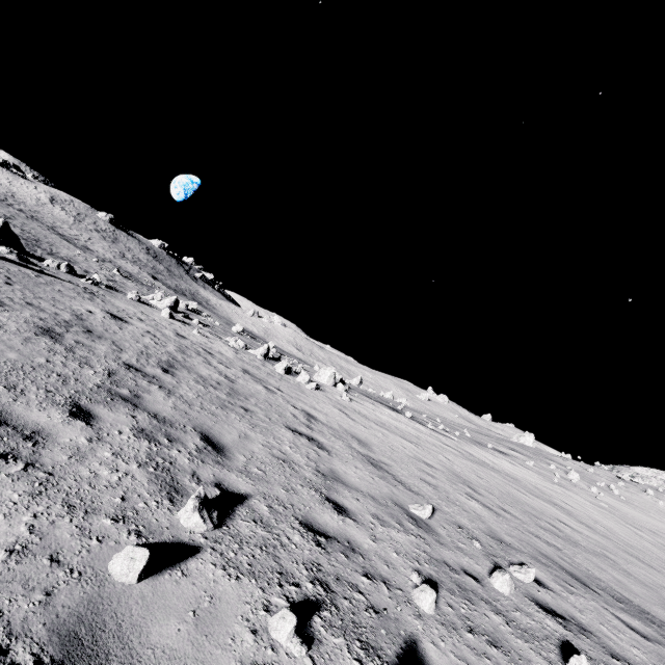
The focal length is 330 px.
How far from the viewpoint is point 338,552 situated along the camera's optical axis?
168 inches

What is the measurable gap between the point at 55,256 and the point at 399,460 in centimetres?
2891

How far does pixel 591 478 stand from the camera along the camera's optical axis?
23.4 metres

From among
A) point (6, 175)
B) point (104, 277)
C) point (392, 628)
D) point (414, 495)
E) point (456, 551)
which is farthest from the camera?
point (6, 175)

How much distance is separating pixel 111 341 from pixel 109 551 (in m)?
7.86

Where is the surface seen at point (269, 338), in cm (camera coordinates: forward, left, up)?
(7831, 1481, -135)

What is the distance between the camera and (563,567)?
7582 millimetres

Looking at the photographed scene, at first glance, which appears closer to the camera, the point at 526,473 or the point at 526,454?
the point at 526,473

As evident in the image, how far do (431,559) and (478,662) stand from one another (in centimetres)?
171

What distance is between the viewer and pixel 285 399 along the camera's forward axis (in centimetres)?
1170

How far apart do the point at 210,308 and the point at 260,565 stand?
77323 millimetres

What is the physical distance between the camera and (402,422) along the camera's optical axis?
1808cm

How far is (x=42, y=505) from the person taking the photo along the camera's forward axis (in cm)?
291

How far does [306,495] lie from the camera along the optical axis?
543 cm

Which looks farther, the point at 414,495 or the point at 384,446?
the point at 384,446

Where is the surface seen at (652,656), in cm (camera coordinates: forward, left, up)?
(538, -517, -523)

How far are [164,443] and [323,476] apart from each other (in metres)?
3.02

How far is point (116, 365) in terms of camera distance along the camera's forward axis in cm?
743

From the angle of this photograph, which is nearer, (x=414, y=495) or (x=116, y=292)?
(x=414, y=495)

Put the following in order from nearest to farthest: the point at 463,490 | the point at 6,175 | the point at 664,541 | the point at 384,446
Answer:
the point at 463,490 < the point at 384,446 < the point at 664,541 < the point at 6,175

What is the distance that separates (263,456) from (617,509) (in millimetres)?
22069

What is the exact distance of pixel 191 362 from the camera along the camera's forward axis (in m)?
11.1

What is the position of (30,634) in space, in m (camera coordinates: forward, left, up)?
(1.99, 1.81, -1.81)
